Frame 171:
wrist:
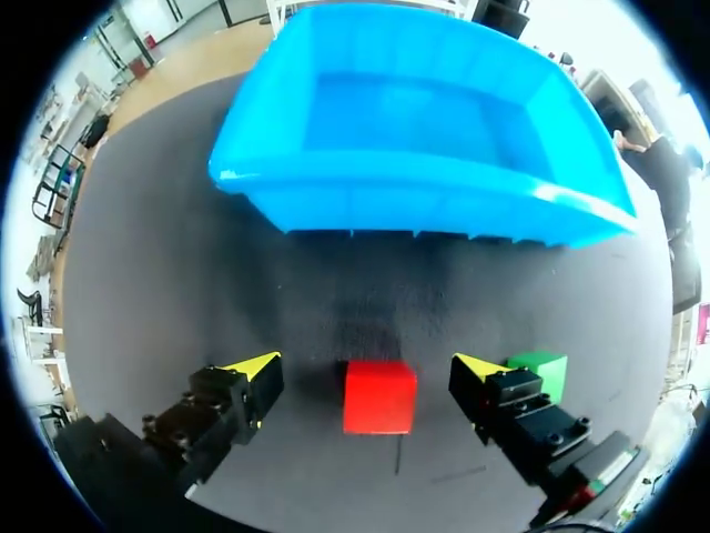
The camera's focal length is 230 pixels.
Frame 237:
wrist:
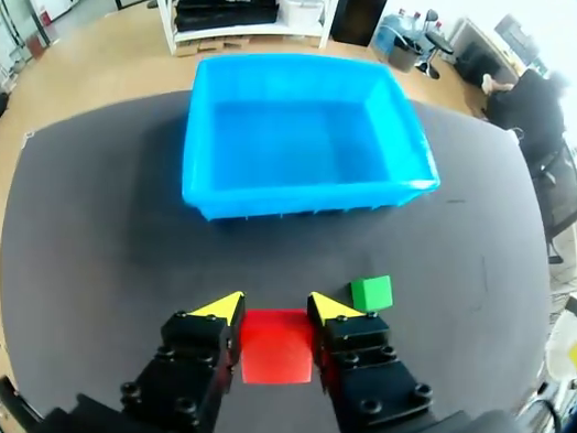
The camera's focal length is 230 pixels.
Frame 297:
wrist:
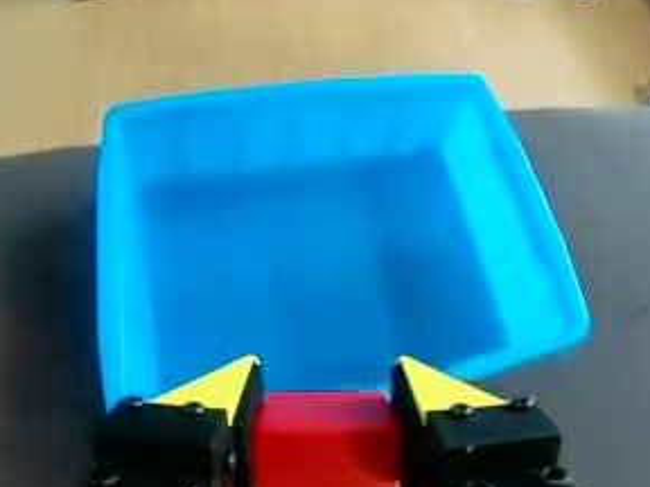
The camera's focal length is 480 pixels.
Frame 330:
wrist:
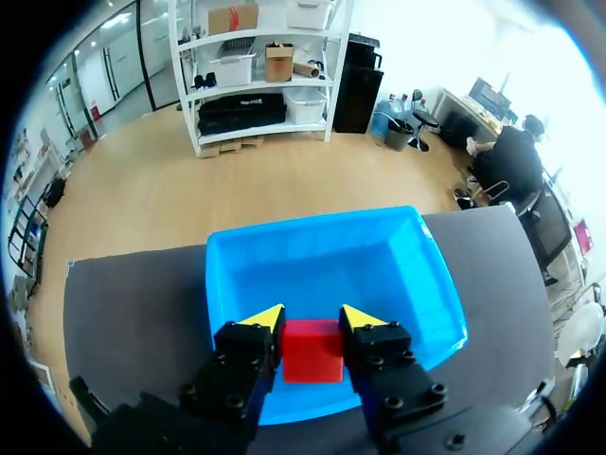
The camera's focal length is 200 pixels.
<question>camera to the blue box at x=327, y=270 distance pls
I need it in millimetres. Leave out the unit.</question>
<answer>231</answer>
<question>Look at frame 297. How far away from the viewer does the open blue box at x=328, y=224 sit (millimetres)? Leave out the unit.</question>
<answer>292</answer>
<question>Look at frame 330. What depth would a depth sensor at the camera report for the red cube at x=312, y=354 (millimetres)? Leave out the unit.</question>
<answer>91</answer>
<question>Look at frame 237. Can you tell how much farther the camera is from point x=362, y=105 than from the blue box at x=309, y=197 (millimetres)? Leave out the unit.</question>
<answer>107</answer>
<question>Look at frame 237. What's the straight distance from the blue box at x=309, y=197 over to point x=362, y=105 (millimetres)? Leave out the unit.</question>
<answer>197</answer>
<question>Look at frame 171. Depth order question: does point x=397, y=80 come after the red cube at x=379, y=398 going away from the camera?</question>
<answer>Yes</answer>
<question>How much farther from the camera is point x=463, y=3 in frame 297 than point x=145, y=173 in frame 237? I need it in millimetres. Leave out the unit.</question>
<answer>1290</answer>
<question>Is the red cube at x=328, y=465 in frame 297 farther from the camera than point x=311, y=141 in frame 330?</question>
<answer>No</answer>
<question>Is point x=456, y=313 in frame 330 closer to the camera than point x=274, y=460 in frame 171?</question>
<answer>No</answer>
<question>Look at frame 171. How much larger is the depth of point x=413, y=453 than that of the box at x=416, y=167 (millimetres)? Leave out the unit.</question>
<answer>49</answer>
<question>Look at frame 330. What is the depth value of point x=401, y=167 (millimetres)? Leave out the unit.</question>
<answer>1521</answer>
